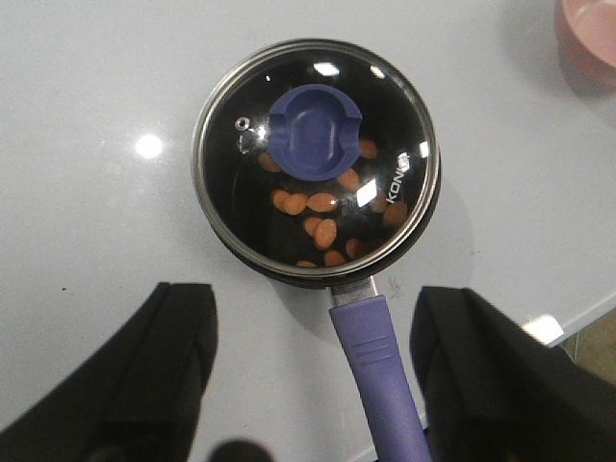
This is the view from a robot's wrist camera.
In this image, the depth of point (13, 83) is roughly 45 cm.
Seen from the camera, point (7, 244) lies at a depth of 41 cm.
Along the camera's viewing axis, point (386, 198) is 38 cm out.
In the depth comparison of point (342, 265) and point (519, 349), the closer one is point (519, 349).
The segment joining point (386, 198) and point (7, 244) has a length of 33 cm.
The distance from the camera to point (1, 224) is 42 cm.
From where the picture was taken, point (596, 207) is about 41 cm away.
